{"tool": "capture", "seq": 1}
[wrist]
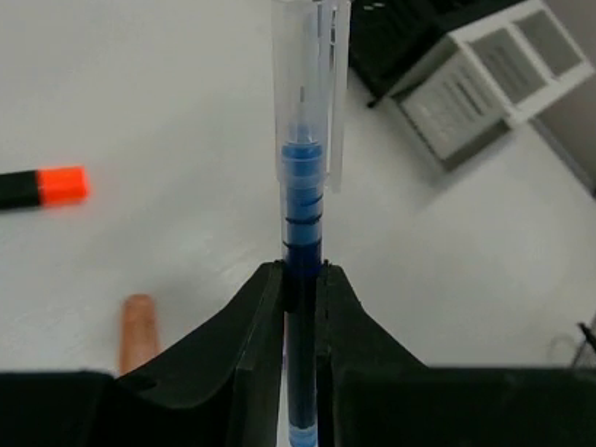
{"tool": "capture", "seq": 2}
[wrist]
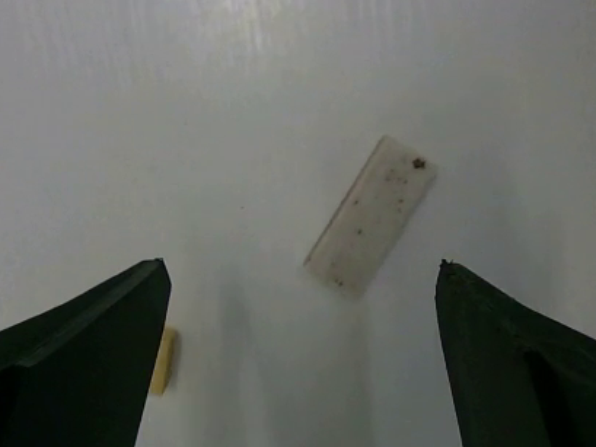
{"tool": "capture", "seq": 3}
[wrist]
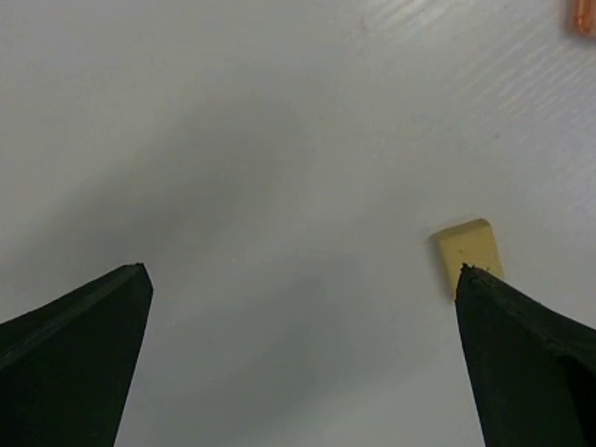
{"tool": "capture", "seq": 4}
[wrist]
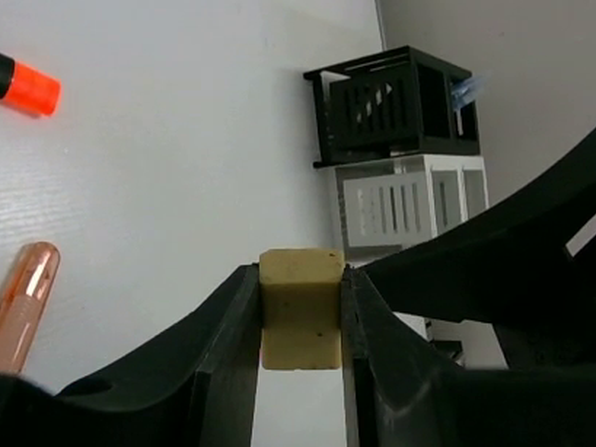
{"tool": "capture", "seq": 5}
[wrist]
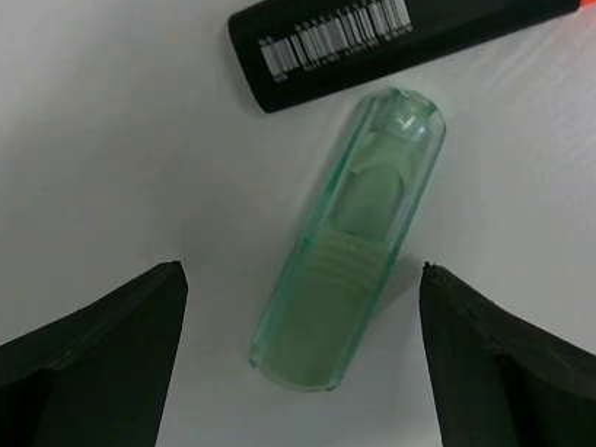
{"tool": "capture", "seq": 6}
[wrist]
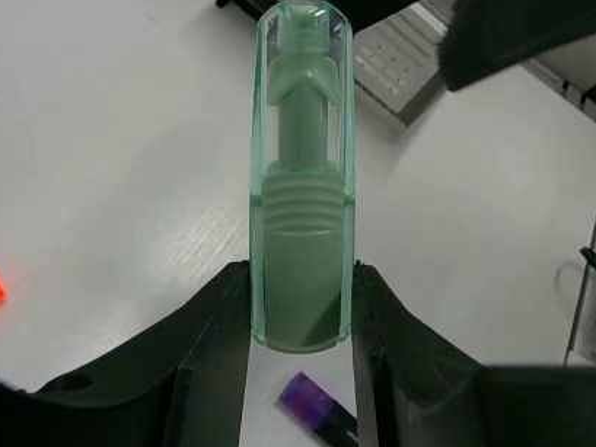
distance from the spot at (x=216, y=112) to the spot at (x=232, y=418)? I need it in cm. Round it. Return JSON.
{"estimate_cm": 40}
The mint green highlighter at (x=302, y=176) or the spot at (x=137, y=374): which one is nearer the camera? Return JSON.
{"estimate": "spot at (x=137, y=374)"}
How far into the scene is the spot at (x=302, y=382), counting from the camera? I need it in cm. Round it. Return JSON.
{"estimate_cm": 41}
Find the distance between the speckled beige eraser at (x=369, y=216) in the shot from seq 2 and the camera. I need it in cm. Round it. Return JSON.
{"estimate_cm": 20}
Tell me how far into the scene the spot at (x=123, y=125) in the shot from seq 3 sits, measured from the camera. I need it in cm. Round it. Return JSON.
{"estimate_cm": 24}
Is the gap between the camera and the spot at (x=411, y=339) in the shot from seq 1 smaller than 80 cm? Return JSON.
{"estimate": true}
